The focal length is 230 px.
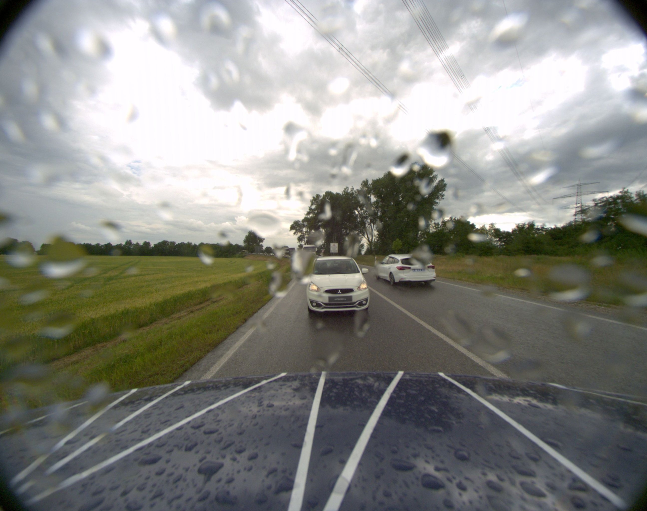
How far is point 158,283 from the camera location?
17.2 m

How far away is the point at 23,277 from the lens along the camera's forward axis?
23.0 metres

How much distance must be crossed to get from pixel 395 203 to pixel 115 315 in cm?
7746

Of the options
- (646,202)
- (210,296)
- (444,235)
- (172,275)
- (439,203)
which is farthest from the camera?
(439,203)

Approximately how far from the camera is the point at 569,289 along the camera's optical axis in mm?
8930

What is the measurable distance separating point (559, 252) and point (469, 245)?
58.7 feet

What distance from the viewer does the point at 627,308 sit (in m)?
6.37

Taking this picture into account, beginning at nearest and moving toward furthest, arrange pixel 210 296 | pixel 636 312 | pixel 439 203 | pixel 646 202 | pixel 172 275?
pixel 636 312, pixel 210 296, pixel 172 275, pixel 646 202, pixel 439 203

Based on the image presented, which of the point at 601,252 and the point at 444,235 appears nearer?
the point at 601,252

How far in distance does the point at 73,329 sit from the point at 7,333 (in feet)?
7.23

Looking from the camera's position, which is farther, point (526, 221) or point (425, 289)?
point (526, 221)

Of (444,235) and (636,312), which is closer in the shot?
(636,312)

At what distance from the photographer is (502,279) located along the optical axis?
1181cm

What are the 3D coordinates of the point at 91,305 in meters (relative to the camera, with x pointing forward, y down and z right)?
(9.57, 1.98, -9.82)

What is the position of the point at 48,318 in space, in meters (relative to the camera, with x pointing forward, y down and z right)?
(7.56, 2.00, -9.20)

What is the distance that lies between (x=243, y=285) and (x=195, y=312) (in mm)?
8583

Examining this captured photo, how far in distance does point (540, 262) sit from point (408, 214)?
157 ft

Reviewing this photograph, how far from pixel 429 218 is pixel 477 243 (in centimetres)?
2517

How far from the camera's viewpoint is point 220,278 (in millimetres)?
20587

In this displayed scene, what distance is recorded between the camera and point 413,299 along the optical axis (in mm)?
8056

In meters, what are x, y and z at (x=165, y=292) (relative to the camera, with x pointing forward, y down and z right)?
(13.21, 1.97, -9.29)

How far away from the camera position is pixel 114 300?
10.5m

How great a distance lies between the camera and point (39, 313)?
8351mm
